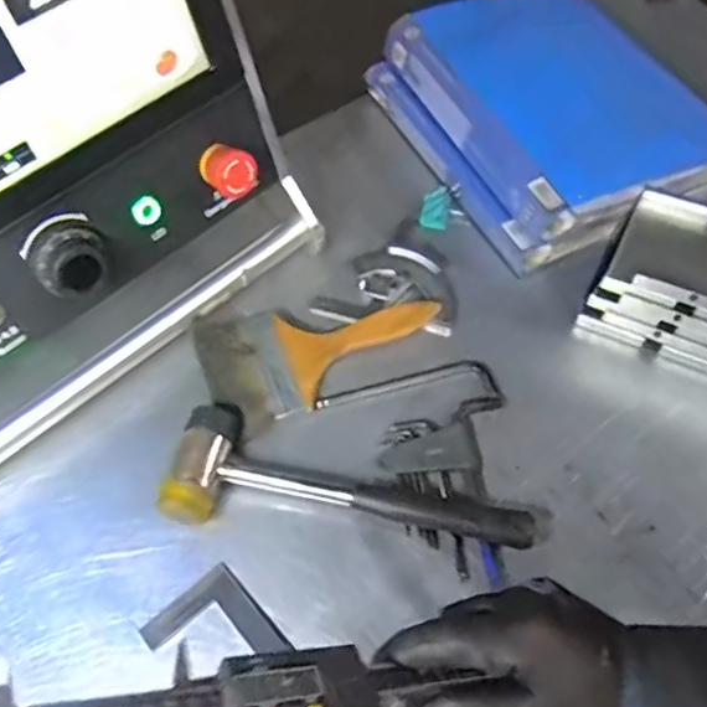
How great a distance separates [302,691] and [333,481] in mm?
280

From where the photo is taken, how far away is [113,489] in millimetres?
617

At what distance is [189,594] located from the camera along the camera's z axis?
558 millimetres

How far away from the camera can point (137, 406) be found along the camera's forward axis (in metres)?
0.654

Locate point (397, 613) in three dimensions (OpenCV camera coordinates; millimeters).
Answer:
(34, 201, 541)

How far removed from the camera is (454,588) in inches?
21.85

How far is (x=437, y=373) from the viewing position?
2.168 ft

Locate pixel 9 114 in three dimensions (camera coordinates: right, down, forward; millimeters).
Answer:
(-237, -164, 485)

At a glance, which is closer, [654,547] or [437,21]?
[654,547]

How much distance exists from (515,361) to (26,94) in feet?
1.492

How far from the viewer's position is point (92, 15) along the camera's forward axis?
493 mm

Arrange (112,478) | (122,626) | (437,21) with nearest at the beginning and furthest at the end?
(122,626)
(112,478)
(437,21)

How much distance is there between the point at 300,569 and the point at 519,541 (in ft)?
0.575

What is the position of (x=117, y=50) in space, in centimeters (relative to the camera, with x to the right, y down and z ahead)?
(-17.1, -21.9, 51.4)

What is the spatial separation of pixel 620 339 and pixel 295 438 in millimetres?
313

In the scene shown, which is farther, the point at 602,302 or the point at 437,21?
the point at 437,21

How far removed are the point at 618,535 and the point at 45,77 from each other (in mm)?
551

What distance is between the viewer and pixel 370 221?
75.1 centimetres

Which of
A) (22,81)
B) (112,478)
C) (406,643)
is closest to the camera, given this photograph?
(406,643)

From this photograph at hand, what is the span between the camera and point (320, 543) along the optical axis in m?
0.580

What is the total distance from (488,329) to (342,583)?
278 millimetres

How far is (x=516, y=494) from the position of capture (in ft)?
1.946

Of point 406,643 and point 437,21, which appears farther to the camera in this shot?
point 437,21
